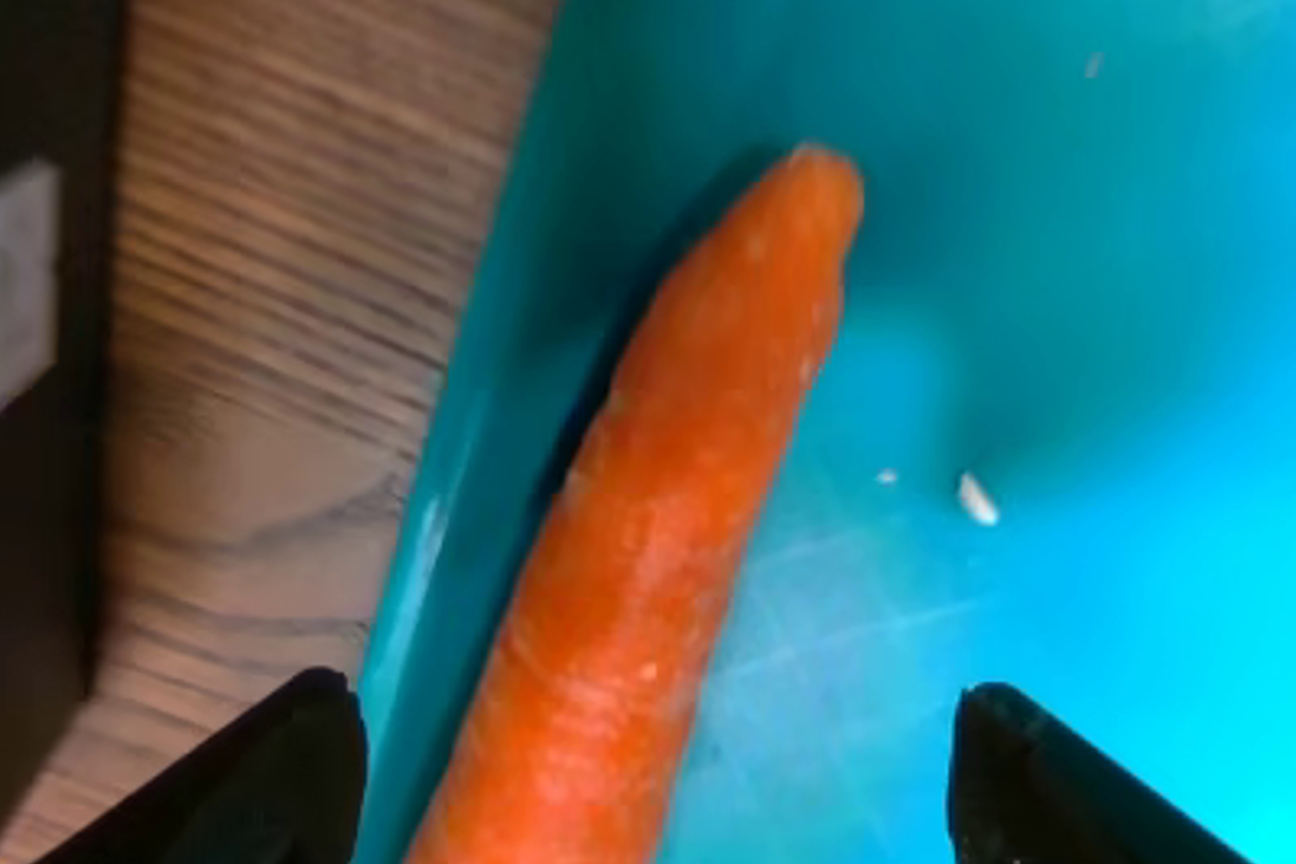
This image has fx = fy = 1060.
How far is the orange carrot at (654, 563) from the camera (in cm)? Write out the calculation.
Physical size ≈ 1.9 cm
Edges: (548, 519), (728, 594)
Apparent size = sqrt((728 - 548)^2 + (594 - 519)^2) = 195 px
Distance = focal length * physical size / apparent size = 1060 * 1.9 / 195 = 10.3 cm
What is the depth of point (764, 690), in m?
0.128
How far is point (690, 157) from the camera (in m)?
0.103
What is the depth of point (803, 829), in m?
0.135
